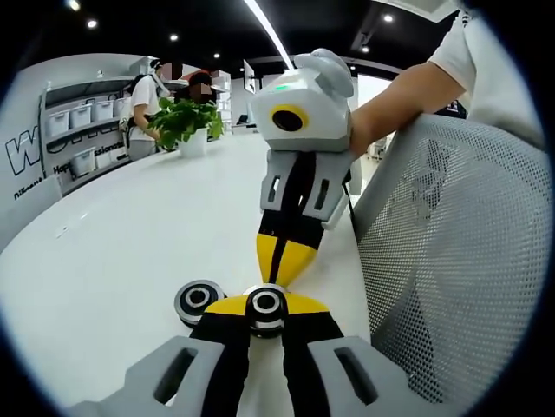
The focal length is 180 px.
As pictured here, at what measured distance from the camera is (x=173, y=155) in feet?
2.848

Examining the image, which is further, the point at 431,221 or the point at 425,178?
the point at 425,178

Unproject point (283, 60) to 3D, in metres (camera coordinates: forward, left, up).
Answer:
(3.767, -0.244, 4.160)

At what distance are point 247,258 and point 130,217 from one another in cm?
26.0

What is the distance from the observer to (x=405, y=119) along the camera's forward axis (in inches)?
7.34

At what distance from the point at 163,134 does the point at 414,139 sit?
0.863 m

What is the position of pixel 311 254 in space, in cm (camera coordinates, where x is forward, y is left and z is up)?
(13.8, -2.9, -3.2)

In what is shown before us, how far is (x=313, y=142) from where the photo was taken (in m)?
0.139

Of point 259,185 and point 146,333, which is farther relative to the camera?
point 259,185

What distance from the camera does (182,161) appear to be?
69.5cm

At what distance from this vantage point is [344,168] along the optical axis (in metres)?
0.140

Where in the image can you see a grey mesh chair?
(450, 261)

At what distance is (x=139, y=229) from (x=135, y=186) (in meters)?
0.313

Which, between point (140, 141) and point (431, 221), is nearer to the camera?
point (431, 221)

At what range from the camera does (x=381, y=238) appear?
19.8cm

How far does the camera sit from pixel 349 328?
11.3cm

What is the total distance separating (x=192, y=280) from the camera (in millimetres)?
160
